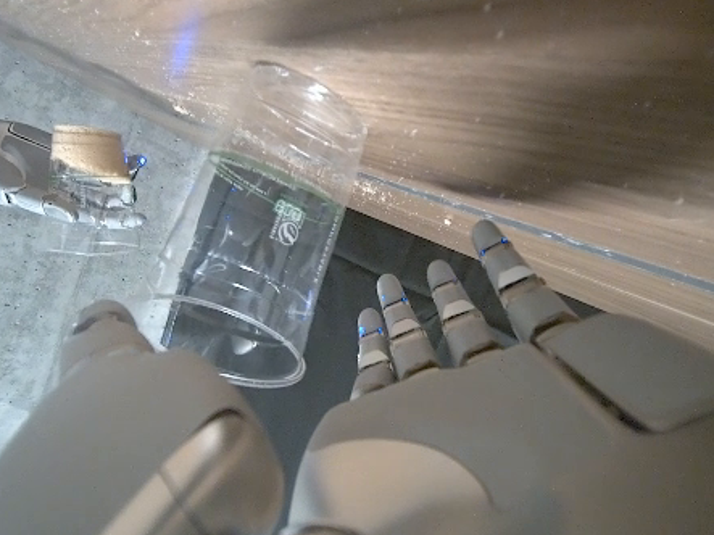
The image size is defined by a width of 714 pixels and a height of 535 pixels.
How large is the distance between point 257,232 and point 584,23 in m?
0.13

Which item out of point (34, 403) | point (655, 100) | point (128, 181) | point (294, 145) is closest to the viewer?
point (655, 100)

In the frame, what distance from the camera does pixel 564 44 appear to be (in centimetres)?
7.6

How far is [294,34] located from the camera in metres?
0.13

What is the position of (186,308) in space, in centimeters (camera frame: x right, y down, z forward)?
(-7.7, 1.7, 16.2)

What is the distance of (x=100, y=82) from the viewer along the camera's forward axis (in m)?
0.58

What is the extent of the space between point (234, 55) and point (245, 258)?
92 millimetres

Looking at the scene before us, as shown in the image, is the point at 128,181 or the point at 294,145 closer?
the point at 294,145

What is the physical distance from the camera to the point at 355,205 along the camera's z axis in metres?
0.58

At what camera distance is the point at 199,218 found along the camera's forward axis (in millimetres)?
161

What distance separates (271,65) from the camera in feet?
0.54

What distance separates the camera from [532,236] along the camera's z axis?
23.8 cm

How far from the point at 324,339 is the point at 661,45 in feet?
2.07

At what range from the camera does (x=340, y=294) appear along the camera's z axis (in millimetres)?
661

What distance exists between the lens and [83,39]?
0.31 m

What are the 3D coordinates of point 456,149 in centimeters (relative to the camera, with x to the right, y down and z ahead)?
(4.3, -4.7, 15.7)

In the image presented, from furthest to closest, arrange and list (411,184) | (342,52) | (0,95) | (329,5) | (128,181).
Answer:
(0,95) > (128,181) > (411,184) > (342,52) > (329,5)

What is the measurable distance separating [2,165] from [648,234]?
0.56m

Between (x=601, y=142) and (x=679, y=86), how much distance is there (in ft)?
0.10

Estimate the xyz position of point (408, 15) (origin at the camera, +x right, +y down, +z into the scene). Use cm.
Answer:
(1.3, -5.7, 9.0)

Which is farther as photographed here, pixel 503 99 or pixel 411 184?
pixel 411 184

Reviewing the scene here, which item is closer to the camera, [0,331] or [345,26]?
[345,26]

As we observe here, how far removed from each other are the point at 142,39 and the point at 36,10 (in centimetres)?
13.5
